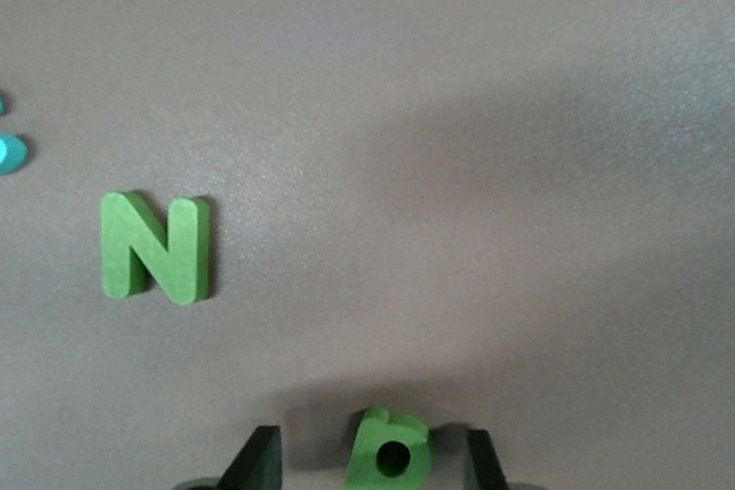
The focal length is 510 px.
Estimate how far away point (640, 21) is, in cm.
13.5
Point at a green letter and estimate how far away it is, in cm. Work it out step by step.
Pixel: (133, 241)
Endpoints: (102, 248), (208, 248)
Size in the image = 208 - 102 = 106 px
Actual size ~ 3.1 cm
Distance = focal length * actual size / size in the image = 510 * 3.1 / 106 = 14.9 cm
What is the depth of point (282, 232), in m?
0.151
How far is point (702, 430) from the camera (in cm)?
15.4
